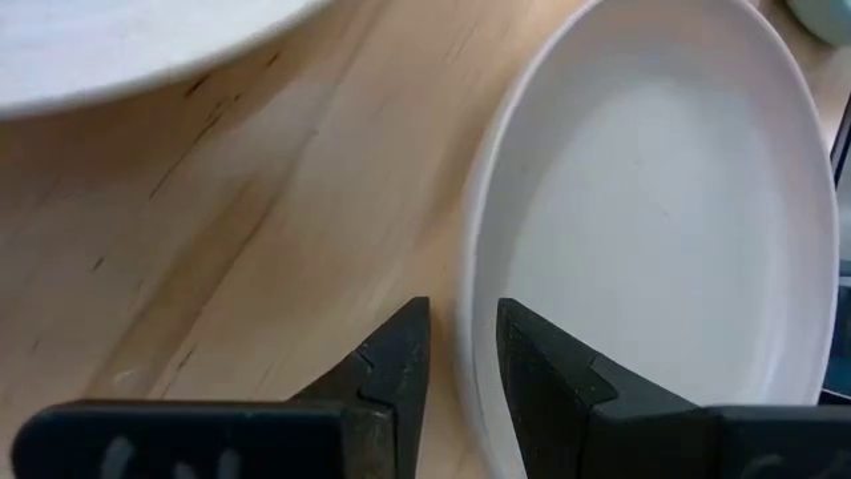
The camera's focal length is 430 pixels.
- How far forward, along the gripper's axis, is the plate at pixel (652, 206) from the tips of the jaws in mm?
- Estimated 49 mm.
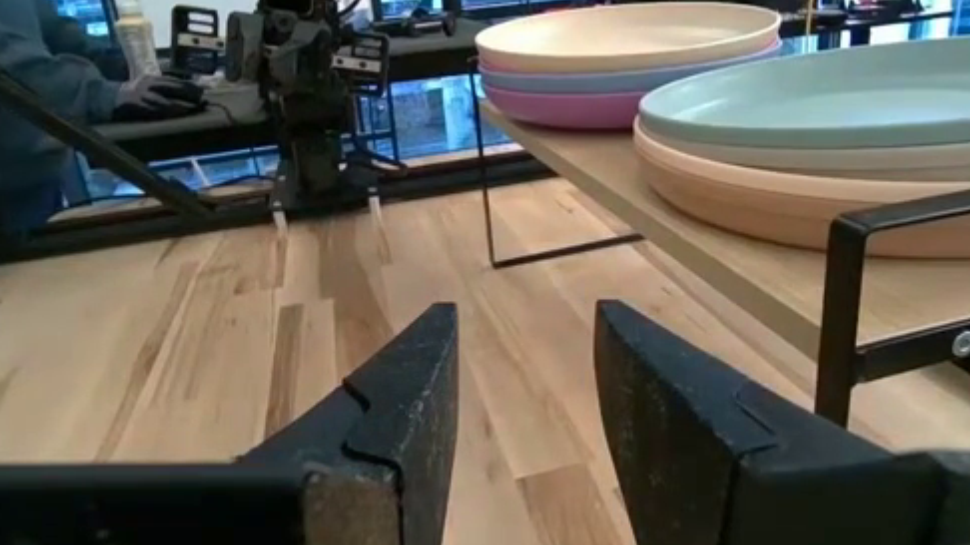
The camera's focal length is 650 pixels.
- How far forward, along the gripper's axis, is the teal plate at pixel (969, 88) from the tips of the jaws in mm?
- Estimated 207 mm.
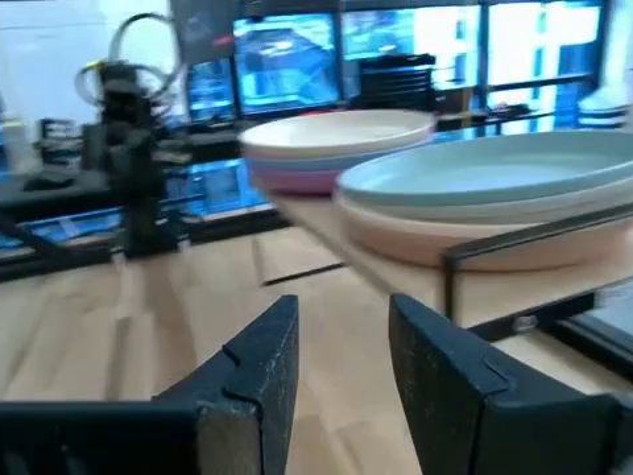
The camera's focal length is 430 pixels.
- How far forward, along the gripper's axis, is the plate at pixel (533, 165) from the tips of the jaws in mm?
- Estimated 227 mm.
